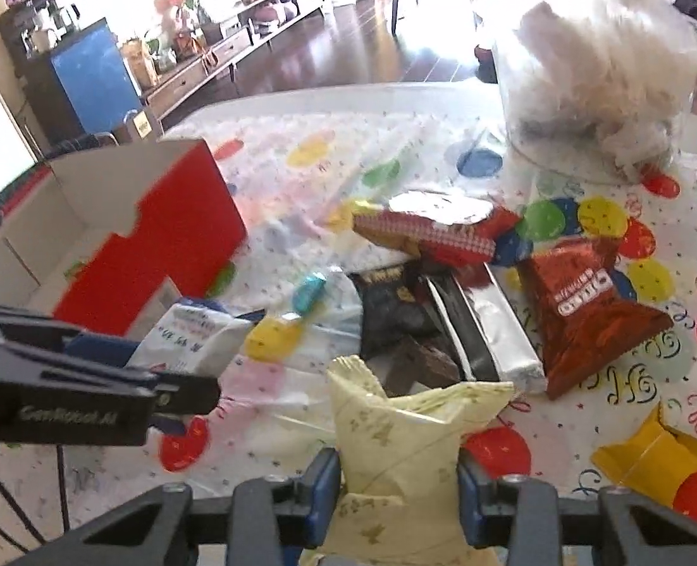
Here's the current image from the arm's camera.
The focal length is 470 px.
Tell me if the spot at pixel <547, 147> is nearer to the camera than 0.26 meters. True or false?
false

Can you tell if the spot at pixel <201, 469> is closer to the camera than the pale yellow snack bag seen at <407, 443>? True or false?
false

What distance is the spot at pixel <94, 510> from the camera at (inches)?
10.5 inches

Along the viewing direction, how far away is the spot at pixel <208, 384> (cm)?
20.4 centimeters

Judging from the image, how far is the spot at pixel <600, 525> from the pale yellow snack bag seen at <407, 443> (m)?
0.060 meters

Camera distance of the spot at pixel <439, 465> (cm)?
11.8 centimeters

